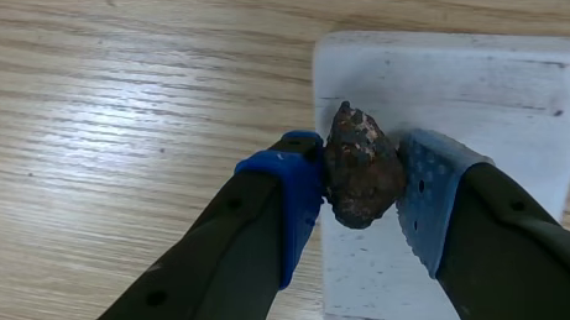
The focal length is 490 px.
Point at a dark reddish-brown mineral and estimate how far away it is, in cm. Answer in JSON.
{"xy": [366, 177], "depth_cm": 12.4}
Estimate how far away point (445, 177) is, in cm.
11.0
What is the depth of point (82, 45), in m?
0.135
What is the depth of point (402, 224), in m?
0.139
